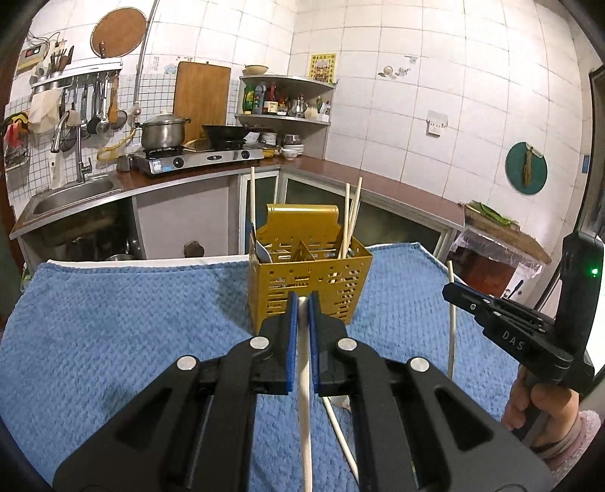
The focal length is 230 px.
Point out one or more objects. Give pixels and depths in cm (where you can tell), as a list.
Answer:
- pale chopstick [304,397]
- white spoon [263,252]: 25.3 cm
- steel pot [163,131]: 90.2 cm
- blue towel [132,322]: 27.1 cm
- black wok [227,134]: 123.1 cm

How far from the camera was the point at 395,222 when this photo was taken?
3.708ft

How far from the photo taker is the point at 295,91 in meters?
1.64

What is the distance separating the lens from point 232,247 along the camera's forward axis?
1438mm

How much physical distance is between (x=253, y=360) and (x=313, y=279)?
21.5 centimetres

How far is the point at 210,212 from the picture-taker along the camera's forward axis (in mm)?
1219

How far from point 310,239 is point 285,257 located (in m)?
0.04

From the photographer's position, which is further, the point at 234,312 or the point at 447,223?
the point at 447,223

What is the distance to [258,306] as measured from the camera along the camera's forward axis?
27.7 centimetres

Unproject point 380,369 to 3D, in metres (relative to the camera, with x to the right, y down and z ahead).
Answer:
(0.025, 0.041, 0.064)

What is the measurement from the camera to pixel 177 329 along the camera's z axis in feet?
0.94

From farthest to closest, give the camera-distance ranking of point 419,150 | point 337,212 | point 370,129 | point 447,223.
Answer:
point 370,129, point 419,150, point 447,223, point 337,212

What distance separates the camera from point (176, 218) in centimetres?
104.1

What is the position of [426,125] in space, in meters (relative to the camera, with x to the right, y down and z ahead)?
(0.844, -0.791, 1.287)

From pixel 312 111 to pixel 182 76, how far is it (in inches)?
39.30

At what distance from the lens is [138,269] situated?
1.208 ft

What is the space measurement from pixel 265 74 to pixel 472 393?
76.26 inches
